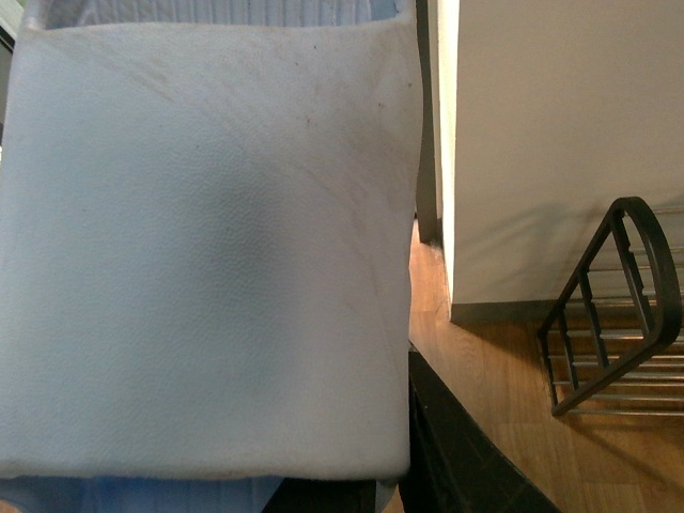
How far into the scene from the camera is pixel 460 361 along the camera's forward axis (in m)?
0.815

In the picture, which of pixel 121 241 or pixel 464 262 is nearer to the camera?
pixel 121 241

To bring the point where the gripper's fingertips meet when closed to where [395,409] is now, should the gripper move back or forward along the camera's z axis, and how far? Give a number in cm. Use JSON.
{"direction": "back", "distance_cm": 2.9}

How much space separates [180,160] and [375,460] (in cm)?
5.4

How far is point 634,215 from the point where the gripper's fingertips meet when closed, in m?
0.401

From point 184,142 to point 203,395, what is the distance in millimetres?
39

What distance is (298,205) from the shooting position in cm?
6.8

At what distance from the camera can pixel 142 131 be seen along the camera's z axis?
0.067 metres

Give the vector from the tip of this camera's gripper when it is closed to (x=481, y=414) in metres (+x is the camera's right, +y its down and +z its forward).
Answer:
(0.243, 0.253, 0.662)

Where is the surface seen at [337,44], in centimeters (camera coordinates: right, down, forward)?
(-0.1, -3.7, 7.2)

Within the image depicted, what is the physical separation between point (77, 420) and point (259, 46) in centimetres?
6.4

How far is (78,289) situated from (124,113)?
0.029 m

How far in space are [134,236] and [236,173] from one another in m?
0.018

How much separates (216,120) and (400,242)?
0.036m

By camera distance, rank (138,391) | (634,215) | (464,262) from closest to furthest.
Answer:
1. (138,391)
2. (634,215)
3. (464,262)

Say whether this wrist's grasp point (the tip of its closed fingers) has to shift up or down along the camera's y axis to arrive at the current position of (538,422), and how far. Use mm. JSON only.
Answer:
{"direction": "down", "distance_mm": 261}

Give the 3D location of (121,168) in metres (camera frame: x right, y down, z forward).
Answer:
(-0.035, -0.015, 0.067)

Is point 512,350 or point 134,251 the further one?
point 512,350

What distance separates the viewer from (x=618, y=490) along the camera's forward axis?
684 millimetres

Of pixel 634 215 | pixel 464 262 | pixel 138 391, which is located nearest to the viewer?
pixel 138 391

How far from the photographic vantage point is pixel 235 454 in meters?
0.061

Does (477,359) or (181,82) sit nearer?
(181,82)

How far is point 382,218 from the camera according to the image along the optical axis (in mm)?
73

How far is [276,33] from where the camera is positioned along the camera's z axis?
71 mm

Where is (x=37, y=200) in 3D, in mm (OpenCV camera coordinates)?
(-48, -10, 66)

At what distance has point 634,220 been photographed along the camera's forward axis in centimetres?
39.7

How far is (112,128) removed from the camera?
6.7cm
